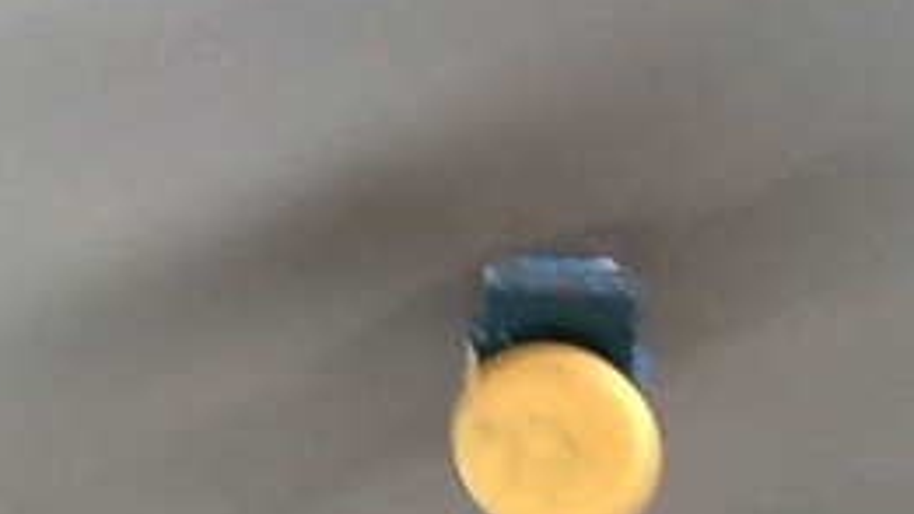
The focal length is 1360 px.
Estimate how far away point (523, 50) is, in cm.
32.5
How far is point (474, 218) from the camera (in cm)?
33.4
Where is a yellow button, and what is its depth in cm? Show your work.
Position in the image: (555, 442)
Edges: (457, 398), (649, 398)
Size in the image = 649 - 457 = 192 px
Real size ~ 3.7 cm
Distance from the camera = focal length * real size / size in the image = 1360 * 3.7 / 192 = 26.2 cm
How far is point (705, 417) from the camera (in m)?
0.34
